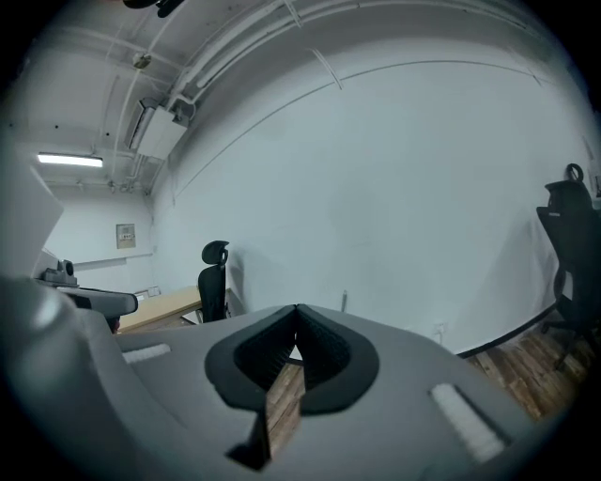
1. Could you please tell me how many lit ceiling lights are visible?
Just one
2. How much extra depth does the surface at (x=269, y=245) have over the surface at (x=374, y=208)? In inches, please. Return JSON.
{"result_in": 12.6}
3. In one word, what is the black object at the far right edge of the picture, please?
Chair
4. What's the straight distance from the surface at (x=331, y=244) over to the spot at pixel (x=343, y=299)? In inches, please. Return JSON.
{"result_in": 13.8}
5. From where the camera stands, is the surface at (x=254, y=164) or the surface at (x=398, y=245) closer? Return JSON.
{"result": "surface at (x=398, y=245)"}
6. Can you tell how far the spot at pixel (x=343, y=299) is from the camera? In inches, please. Return JSON.
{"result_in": 32.3}
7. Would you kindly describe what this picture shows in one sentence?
A wide-angle view from a gripper shows a room with a large plain white wall, black high-backed chairs, a wooden-topped table, a wood-look floor and exposed pipes along the ceiling.
